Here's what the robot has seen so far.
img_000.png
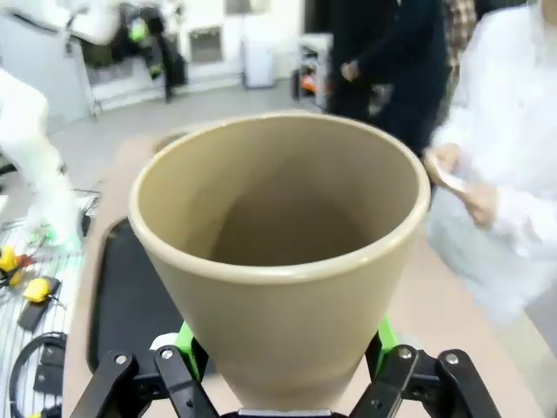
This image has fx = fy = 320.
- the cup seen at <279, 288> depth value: 58 mm
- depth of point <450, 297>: 412 mm
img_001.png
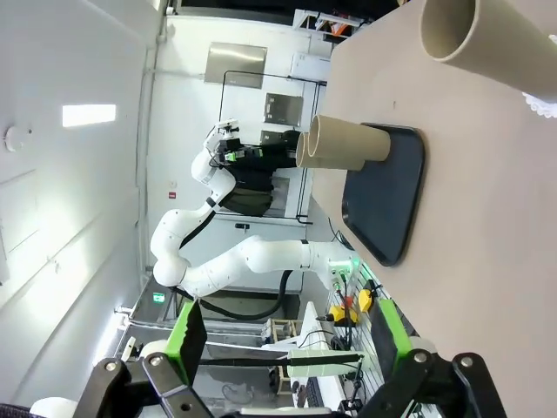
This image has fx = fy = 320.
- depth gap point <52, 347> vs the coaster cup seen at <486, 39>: 1800 mm
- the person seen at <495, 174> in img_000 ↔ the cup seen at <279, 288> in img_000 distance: 610 mm
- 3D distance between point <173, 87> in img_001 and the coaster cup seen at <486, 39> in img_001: 4394 mm
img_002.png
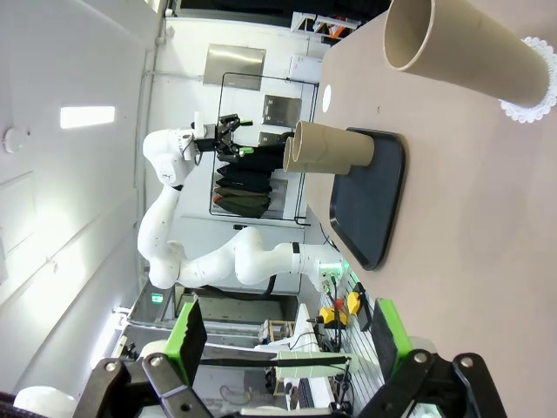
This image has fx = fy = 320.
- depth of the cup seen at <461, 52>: 186 mm
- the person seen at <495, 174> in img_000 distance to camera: 500 mm
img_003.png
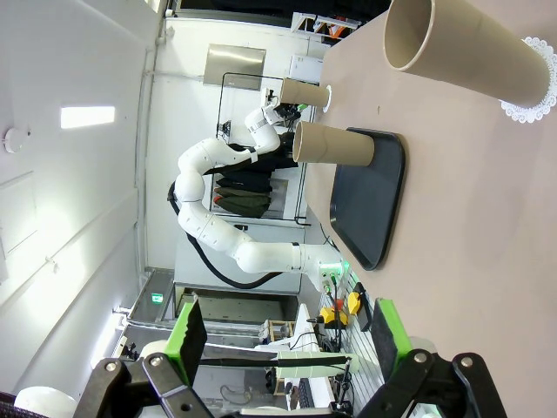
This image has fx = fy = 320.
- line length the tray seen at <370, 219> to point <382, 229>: 62 mm
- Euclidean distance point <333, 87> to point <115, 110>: 2913 mm
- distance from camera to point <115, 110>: 2970 mm
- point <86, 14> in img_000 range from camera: 543 mm
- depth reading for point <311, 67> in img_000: 2902 mm
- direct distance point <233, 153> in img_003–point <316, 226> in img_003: 3051 mm
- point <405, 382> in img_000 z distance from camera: 82 mm
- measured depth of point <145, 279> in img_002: 4530 mm
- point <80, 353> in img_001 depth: 2447 mm
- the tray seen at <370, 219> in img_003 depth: 626 mm
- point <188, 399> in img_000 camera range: 80 mm
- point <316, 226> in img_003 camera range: 4146 mm
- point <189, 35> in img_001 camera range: 3715 mm
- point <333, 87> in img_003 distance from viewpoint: 958 mm
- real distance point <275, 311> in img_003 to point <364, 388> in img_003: 4716 mm
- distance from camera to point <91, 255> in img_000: 494 mm
